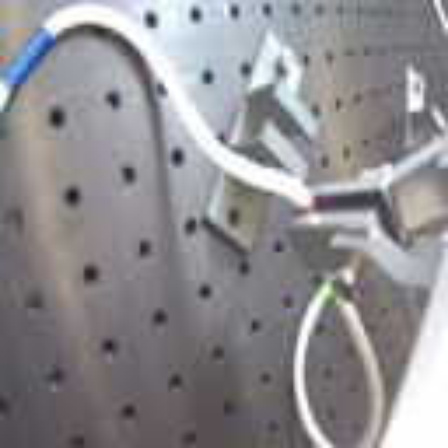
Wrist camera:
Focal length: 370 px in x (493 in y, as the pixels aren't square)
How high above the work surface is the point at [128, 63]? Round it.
0 cm.
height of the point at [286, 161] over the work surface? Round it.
3 cm.
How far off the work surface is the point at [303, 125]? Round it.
3 cm.
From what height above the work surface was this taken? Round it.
14 cm.
